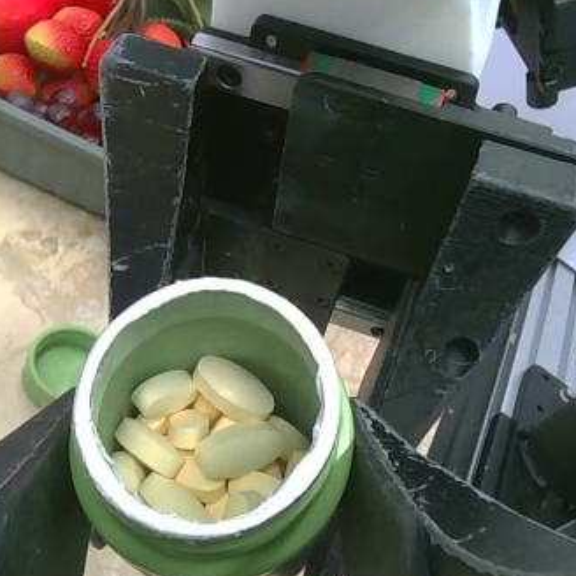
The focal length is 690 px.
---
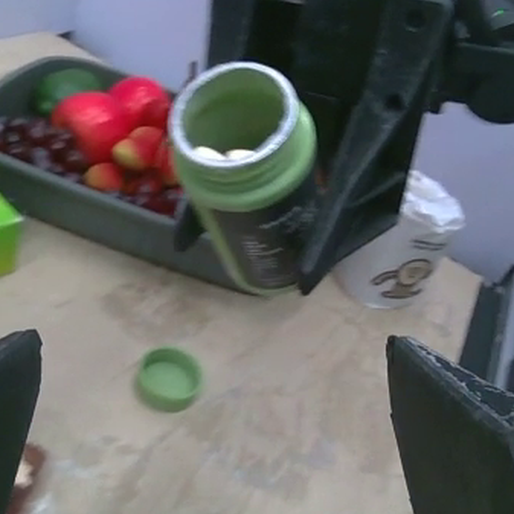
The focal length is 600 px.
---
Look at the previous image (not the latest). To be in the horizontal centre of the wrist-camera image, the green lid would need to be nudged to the right.
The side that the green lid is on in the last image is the left.
